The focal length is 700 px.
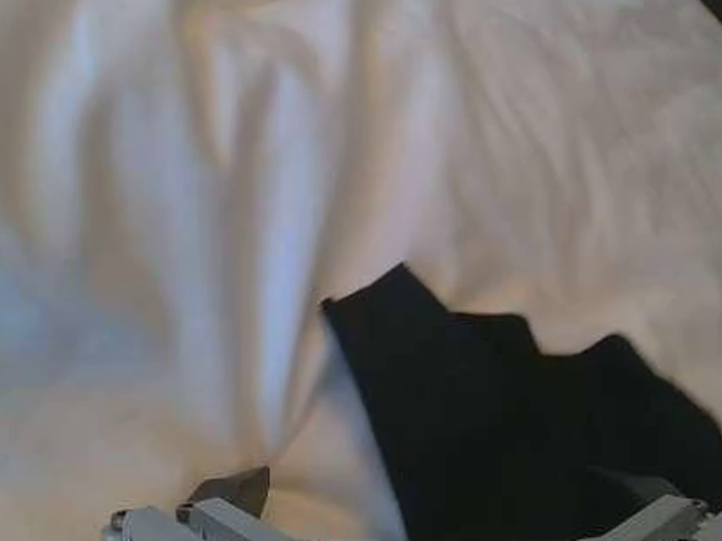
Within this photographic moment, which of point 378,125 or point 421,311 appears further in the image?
point 378,125

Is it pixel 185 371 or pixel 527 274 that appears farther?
pixel 527 274

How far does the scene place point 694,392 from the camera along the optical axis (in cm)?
33.6

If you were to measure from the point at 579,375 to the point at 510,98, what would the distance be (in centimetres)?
18.4

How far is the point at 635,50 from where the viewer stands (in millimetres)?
751

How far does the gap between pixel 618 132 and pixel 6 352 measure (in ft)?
1.45

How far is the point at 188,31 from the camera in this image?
0.24 metres

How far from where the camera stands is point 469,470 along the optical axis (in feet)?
0.70

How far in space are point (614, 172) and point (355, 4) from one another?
192 millimetres

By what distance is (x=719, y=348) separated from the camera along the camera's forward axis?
1.251 ft

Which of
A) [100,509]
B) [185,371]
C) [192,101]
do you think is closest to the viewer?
[100,509]

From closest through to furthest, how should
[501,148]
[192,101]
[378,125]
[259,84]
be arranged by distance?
[192,101]
[259,84]
[378,125]
[501,148]

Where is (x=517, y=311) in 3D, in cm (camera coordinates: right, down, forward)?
(6.6, 1.7, 29.2)

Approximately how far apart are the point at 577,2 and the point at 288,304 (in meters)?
0.65

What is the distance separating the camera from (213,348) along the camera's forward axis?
20.1 cm

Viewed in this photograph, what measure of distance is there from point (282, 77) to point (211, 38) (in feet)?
0.09

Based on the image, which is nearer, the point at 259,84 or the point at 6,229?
the point at 6,229

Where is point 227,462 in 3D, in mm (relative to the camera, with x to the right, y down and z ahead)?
(-34, 50, 180)

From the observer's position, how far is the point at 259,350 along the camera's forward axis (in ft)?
0.69

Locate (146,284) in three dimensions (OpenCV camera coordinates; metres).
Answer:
(-0.060, 0.004, 0.200)

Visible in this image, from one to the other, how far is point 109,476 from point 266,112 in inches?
5.44

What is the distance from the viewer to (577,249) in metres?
0.36

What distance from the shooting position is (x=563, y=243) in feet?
1.16
